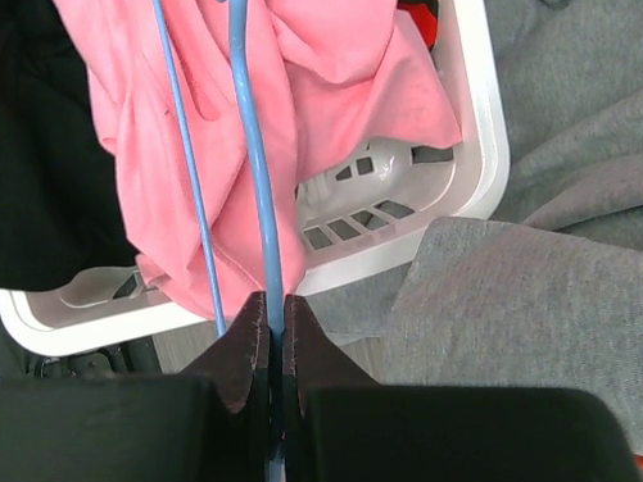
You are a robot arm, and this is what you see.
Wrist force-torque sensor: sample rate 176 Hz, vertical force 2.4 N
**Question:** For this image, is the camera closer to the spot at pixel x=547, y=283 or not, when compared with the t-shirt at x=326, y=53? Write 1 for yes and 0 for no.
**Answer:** 1

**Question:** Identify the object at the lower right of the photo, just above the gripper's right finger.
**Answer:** It is a piece of grey fabric, possibly a garment or cover.

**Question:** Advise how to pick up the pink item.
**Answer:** Pinch a loose fold of the cloth and lift it slowly, so it doesn't snag on the basket or drag other items along.

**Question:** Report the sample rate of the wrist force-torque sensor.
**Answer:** 176 Hz

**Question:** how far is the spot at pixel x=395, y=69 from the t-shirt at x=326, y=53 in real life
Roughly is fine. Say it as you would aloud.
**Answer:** Four centimetres.

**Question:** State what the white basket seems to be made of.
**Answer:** Molded plastic

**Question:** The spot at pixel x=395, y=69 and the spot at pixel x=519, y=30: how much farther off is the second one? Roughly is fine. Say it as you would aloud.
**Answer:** Sixteen centimetres.

